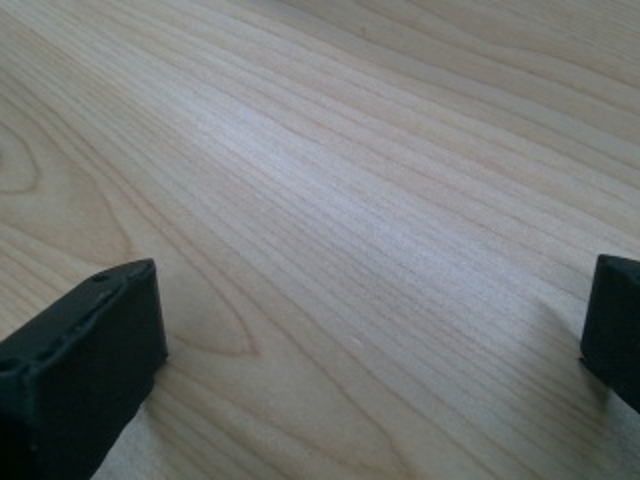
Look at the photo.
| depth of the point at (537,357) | 9 centimetres |
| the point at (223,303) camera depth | 10 centimetres |
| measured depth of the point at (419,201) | 11 centimetres |
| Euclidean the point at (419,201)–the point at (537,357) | 5 centimetres |
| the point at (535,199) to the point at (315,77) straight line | 7 centimetres |
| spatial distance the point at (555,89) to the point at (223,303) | 11 centimetres |
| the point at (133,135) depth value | 12 centimetres |
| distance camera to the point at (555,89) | 13 centimetres |
